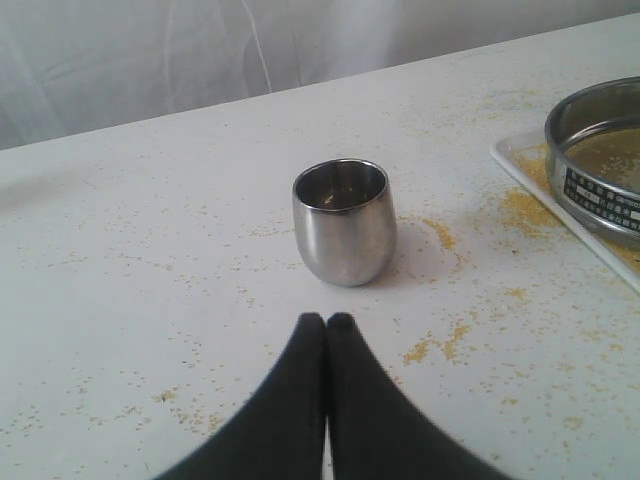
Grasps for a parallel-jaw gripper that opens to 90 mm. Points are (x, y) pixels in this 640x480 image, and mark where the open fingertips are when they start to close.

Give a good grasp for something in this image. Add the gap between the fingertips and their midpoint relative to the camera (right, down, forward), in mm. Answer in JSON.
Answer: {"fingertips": [[282, 226], [408, 211]], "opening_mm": 89, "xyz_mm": [19, 1, 345]}

